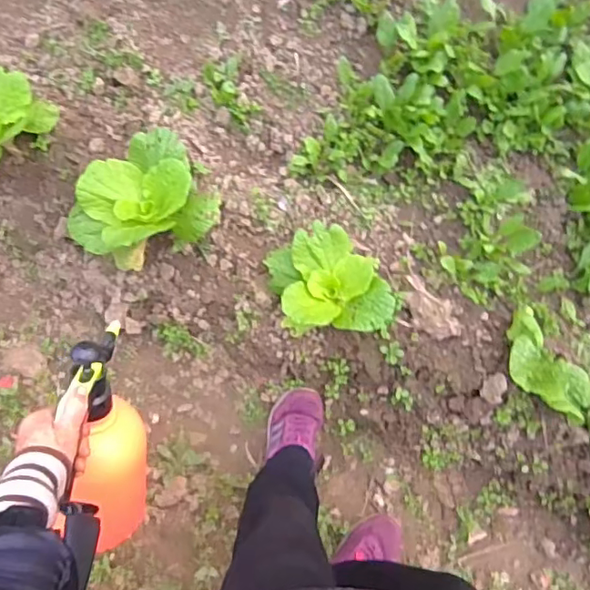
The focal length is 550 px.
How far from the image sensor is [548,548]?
105.9cm

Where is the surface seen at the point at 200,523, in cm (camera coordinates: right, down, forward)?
(-17.0, 41.1, 99.5)

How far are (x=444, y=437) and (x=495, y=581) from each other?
297 mm

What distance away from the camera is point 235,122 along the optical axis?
3.226 feet

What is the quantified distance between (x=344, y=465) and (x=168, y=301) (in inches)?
17.93

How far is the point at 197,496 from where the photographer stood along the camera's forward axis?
3.315 ft

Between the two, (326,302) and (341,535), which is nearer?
(326,302)

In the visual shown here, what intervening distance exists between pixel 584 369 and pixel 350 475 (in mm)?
459

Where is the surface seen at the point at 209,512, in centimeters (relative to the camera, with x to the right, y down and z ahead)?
(-15.5, 39.5, 100.4)

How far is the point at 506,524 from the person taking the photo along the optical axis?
3.498ft

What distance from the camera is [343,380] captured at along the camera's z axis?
0.993 m

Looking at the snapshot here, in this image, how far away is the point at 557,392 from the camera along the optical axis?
2.890ft

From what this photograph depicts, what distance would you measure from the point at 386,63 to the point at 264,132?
243 mm

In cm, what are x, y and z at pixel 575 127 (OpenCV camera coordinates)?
(50.9, -30.3, 99.9)

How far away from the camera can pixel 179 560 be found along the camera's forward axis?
96.8 centimetres

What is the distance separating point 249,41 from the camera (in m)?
0.985

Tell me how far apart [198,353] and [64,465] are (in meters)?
0.548

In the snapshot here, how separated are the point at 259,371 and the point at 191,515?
287mm

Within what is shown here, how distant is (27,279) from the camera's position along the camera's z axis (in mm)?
1022
